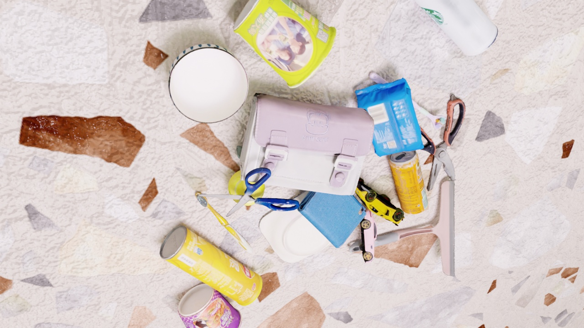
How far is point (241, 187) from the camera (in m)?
0.72
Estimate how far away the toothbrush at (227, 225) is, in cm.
80.5
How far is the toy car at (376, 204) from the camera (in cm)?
85.3
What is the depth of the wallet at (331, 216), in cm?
82.0
